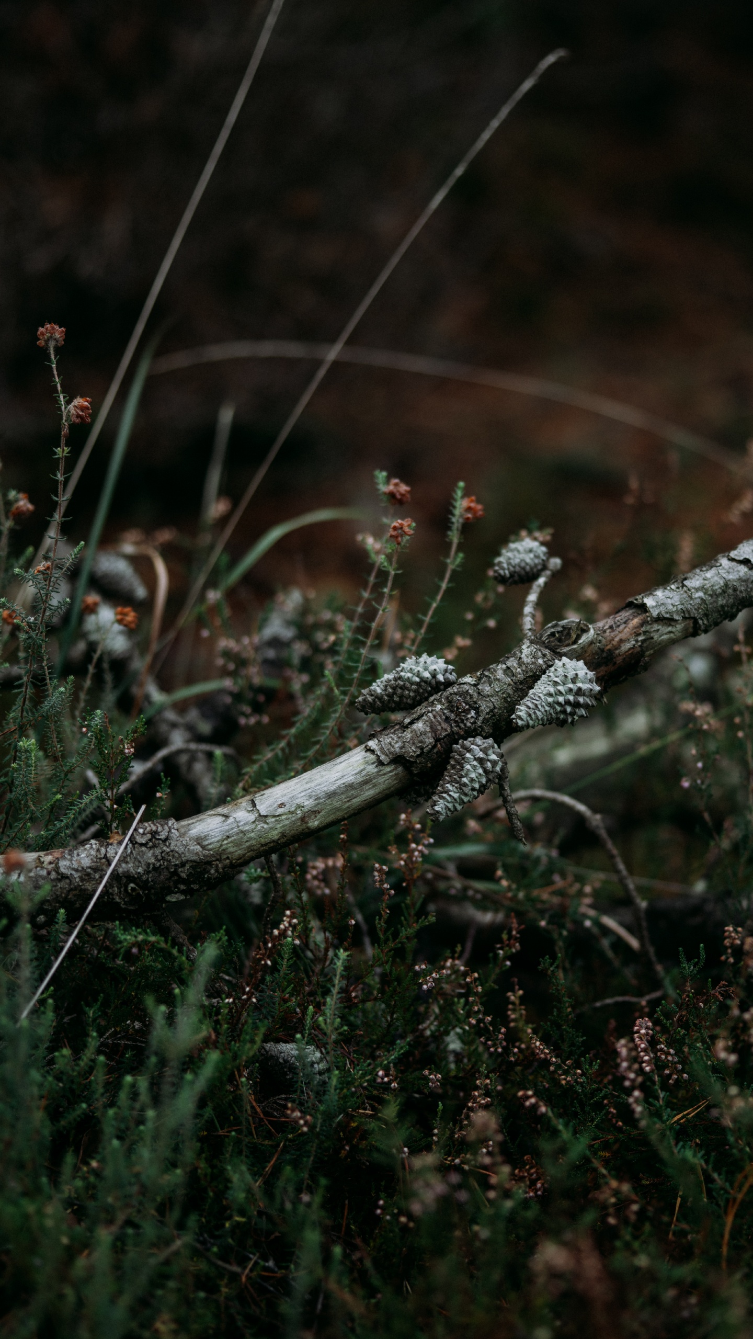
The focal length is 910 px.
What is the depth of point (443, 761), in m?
0.339
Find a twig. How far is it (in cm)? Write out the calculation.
Position in the image: (356, 318)
Opposite edges: (168, 643), (561, 48)
Apparent span = sqrt((561 - 168)**2 + (643 - 48)**2) = 713 px
True span ~ 38.3 cm
Distance from the camera = focal length * true span / apparent span = 910 * 38.3 / 713 = 48.9 cm
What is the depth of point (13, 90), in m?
0.693
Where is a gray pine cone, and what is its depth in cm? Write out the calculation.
Position in the image: (408, 684)
Opposite edges: (356, 707), (452, 667)
Apparent span = sqrt((452 - 356)**2 + (707 - 667)**2) = 104 px
True span ~ 4.0 cm
Distance from the camera = focal length * true span / apparent span = 910 * 4.0 / 104 = 35.0 cm
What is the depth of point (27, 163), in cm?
71.1
